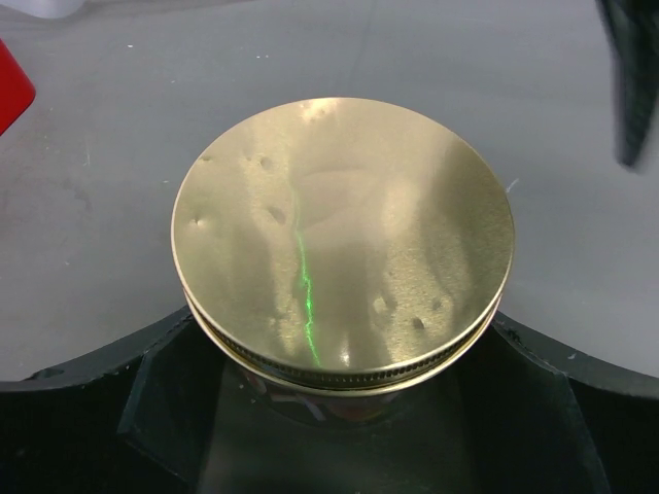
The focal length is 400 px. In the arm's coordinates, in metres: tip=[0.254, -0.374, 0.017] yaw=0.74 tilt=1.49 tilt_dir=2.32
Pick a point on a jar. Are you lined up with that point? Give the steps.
Jar: at (309, 396)
Where the gripper would land, going straight down: (337, 299)
Error right in the picture ≈ -0.005 m
Error up in the picture ≈ -0.047 m
Picture right, in the arm's axes = (cos(yaw), sin(yaw)) = (cos(0.74), sin(0.74)) = (0.738, 0.674)
Picture up, in the arm's axes = (-sin(yaw), cos(yaw)) = (-0.674, 0.738)
Move = error right * picture right + error up * picture up = -0.005 * (0.738, 0.674) + (-0.047) * (-0.674, 0.738) = (0.028, -0.038) m
Target = tip + move = (0.254, -0.374) + (0.028, -0.038) = (0.282, -0.412) m
Distance to move = sqrt(0.028^2 + (-0.038)^2) = 0.047 m
Lined up (within 0.02 m)? 0.047 >= 0.02, so no
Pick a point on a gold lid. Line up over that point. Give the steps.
Gold lid: at (345, 237)
Where the gripper would land, going straight down: (337, 299)
Error right in the picture ≈ 0.003 m
Error up in the picture ≈ -0.018 m (measured in the arm's xy plane; from this camera angle, the point appears above the landing spot)
Picture right, in the arm's axes = (cos(yaw), sin(yaw)) = (cos(0.74), sin(0.74)) = (0.738, 0.674)
Picture up, in the arm's axes = (-sin(yaw), cos(yaw)) = (-0.674, 0.738)
Move = error right * picture right + error up * picture up = 0.003 * (0.738, 0.674) + (-0.018) * (-0.674, 0.738) = (0.014, -0.011) m
Target = tip + move = (0.254, -0.374) + (0.014, -0.011) = (0.268, -0.385) m
Distance to move = sqrt(0.014^2 + (-0.011)^2) = 0.018 m
Lined up already (within 0.02 m)? 0.018 < 0.02, so yes
